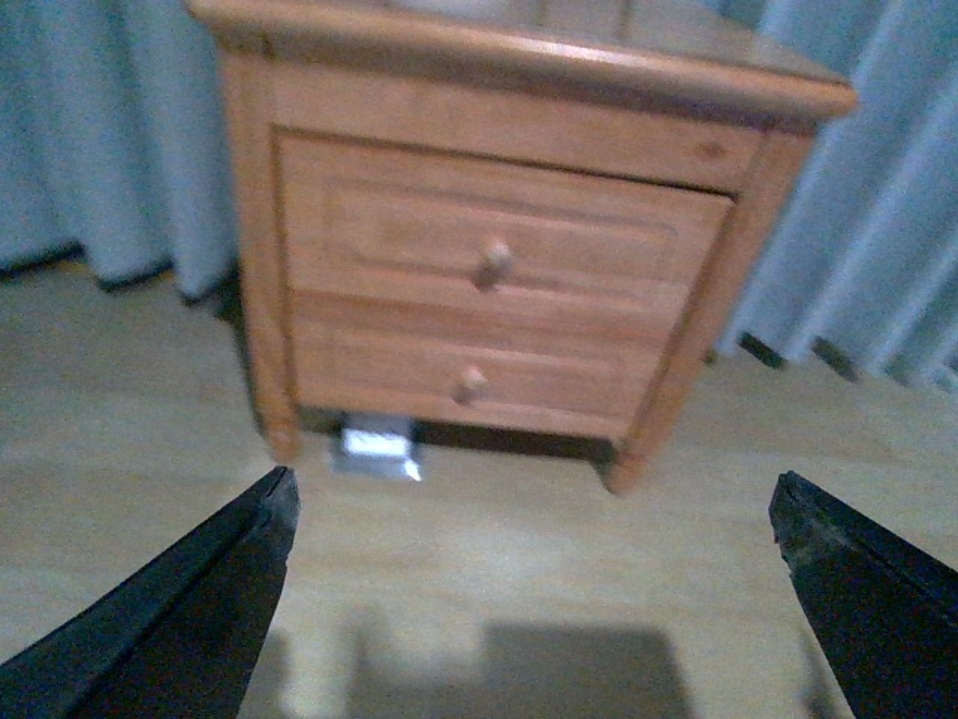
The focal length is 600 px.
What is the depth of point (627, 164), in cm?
46.7
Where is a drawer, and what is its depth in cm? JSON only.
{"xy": [386, 223], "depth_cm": 50.0}
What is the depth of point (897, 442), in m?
0.902
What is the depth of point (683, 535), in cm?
71.0
